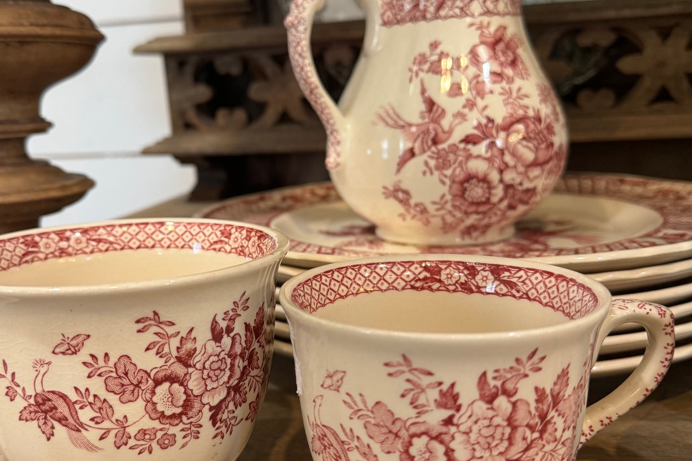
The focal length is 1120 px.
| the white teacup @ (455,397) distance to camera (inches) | 11 |
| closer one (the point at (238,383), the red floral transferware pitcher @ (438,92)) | point at (238,383) |
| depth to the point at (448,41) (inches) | 17 |
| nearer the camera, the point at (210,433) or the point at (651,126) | point at (210,433) |
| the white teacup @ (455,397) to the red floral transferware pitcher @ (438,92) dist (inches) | 7 |
